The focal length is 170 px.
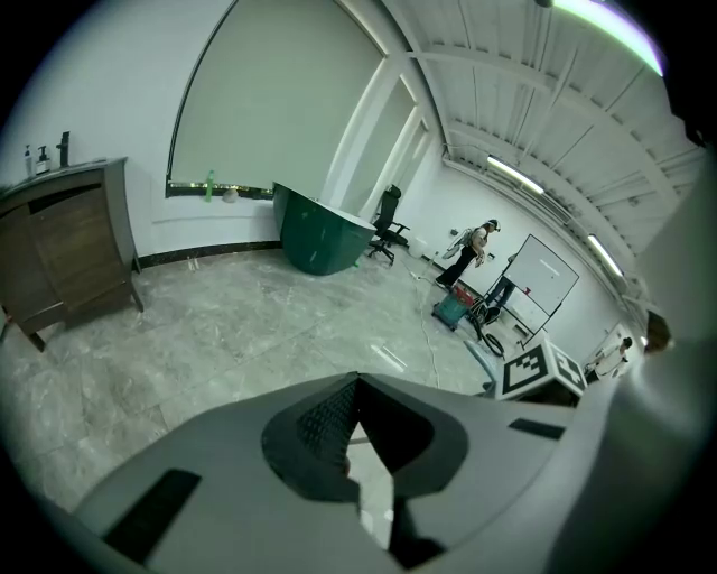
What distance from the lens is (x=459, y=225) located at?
149.56 inches

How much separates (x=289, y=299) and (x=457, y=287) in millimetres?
1727

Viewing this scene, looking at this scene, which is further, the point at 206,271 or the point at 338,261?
the point at 338,261

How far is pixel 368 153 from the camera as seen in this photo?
6.247ft

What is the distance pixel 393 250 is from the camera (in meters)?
3.79

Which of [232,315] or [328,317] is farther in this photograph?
[328,317]

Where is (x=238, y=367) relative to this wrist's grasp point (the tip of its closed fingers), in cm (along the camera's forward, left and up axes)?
(54.7, 54.9, -30.5)

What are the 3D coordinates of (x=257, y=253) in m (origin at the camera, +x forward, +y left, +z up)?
(1.454, 0.920, 0.342)

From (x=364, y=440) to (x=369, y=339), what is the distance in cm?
65.4

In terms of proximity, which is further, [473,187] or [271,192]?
[473,187]

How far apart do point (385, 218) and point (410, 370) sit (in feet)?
7.63

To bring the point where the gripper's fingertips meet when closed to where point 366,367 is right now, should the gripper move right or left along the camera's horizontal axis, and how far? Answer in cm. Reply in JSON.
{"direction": "right", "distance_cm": 6.6}

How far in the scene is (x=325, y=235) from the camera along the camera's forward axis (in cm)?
123.4

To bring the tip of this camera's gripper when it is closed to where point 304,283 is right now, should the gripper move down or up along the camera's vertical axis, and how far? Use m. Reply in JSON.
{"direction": "up", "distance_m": 0.113}

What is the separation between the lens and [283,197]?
1046 mm

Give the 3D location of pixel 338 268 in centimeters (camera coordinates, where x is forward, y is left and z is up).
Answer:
(172.2, 16.3, 22.2)

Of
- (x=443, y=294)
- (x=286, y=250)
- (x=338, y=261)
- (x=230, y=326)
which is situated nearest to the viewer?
(x=230, y=326)

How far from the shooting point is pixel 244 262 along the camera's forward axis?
1273 mm

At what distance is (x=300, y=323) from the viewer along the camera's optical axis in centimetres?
104.3

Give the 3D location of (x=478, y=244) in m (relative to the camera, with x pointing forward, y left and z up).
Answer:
(2.414, -2.073, 0.756)

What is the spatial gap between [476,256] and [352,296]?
2.44m

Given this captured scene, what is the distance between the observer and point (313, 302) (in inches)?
49.57

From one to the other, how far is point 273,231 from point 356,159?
1.29m

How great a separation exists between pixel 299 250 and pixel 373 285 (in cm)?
92.0

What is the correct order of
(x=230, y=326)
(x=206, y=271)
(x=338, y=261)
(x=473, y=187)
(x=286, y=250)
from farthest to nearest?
(x=473, y=187) > (x=338, y=261) > (x=286, y=250) > (x=206, y=271) > (x=230, y=326)

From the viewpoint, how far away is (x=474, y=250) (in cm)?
251.0

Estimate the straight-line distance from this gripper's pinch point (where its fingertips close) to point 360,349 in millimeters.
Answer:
1018
